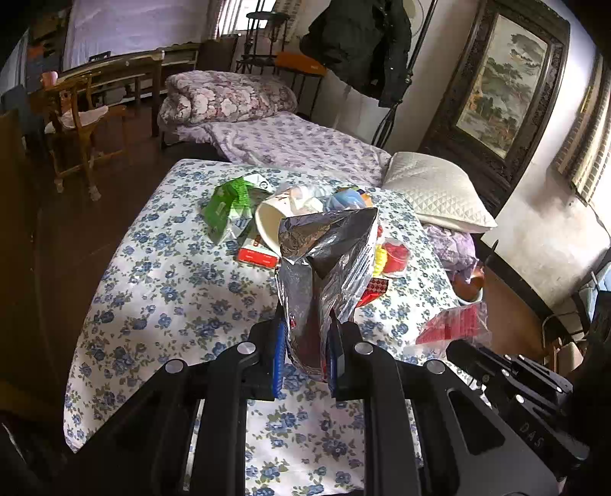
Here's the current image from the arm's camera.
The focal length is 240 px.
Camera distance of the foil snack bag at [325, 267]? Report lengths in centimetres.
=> 10.7cm, roughly.
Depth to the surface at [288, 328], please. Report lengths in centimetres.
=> Looks like 9.8cm.
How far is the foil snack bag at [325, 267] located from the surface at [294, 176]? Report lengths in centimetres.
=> Roughly 36.3cm in a straight line.
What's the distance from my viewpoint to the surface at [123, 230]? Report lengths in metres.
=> Depth: 0.850m.
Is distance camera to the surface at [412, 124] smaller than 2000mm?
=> Yes.
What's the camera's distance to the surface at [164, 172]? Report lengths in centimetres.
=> Depth: 120.8cm.
